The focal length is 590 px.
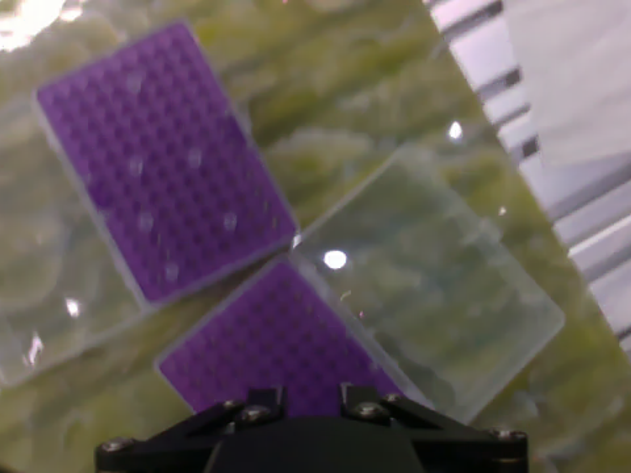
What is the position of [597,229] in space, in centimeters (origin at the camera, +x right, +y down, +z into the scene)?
(15.4, -0.4, 32.4)

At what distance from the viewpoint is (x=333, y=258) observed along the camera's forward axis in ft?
1.05

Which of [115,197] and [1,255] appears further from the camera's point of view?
[1,255]

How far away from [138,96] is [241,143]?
2.01 inches

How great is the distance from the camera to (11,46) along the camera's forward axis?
0.32 metres

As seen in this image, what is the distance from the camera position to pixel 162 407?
315mm

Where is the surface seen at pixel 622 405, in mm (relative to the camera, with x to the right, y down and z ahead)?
(165, 91, 320)

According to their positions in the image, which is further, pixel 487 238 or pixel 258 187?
pixel 487 238

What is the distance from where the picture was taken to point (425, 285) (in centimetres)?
31.9

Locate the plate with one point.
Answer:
(164, 159)

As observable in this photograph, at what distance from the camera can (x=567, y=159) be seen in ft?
1.06

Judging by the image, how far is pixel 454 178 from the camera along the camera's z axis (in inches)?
12.64

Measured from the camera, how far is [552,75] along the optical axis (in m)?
0.33

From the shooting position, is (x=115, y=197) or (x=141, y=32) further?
(x=141, y=32)

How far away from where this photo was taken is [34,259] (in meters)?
0.32

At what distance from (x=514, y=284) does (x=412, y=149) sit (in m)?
0.09

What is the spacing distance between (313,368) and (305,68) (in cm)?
15.9

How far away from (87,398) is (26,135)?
0.14m
